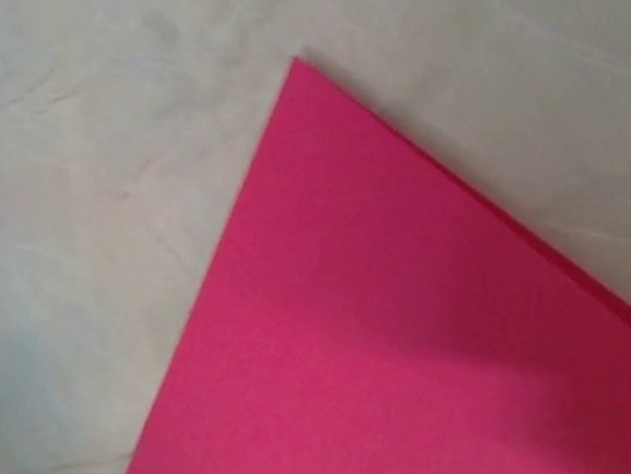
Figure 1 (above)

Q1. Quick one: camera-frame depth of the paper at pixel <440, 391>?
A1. approx. 11.2 cm

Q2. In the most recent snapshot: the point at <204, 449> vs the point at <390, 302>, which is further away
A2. the point at <204, 449>

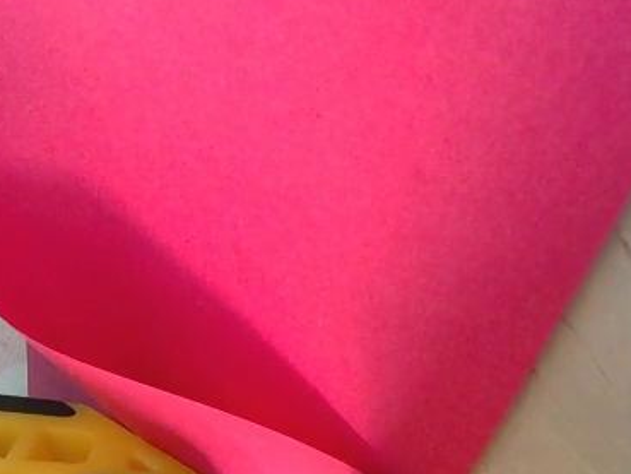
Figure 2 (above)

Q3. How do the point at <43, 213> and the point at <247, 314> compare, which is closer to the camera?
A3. the point at <247, 314>

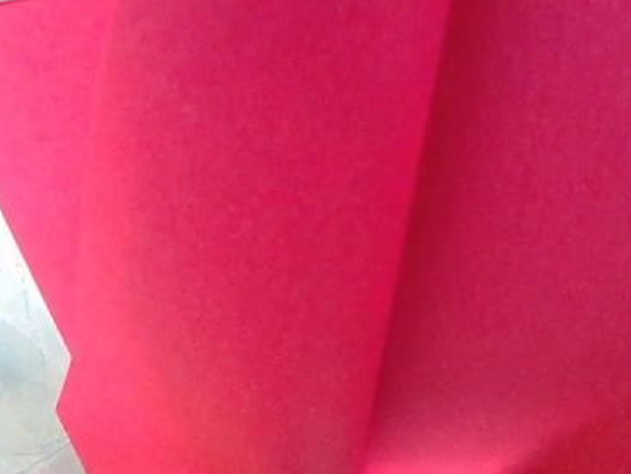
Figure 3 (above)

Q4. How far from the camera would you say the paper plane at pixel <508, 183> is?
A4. approx. 6.2 cm

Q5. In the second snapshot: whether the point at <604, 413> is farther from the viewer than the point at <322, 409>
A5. no

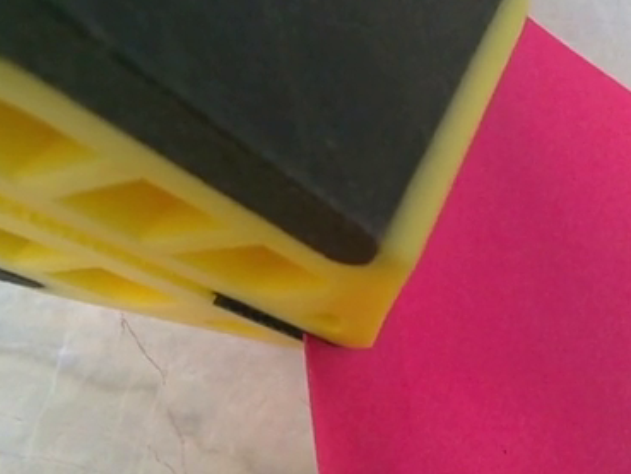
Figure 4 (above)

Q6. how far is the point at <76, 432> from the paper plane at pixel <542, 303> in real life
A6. approx. 9.5 cm

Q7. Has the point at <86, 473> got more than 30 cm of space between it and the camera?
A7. no

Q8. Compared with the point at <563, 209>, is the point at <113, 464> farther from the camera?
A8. no

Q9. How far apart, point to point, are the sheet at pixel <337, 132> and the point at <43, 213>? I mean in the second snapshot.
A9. approx. 6.8 cm

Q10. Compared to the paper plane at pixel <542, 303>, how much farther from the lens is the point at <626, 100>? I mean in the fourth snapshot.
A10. approx. 3.0 cm

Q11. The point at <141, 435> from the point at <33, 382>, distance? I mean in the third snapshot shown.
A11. approx. 3.6 cm

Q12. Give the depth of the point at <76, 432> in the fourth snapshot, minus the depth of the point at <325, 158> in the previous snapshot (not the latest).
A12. 5.8 cm

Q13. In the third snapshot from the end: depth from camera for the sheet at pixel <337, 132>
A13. approx. 7.3 cm

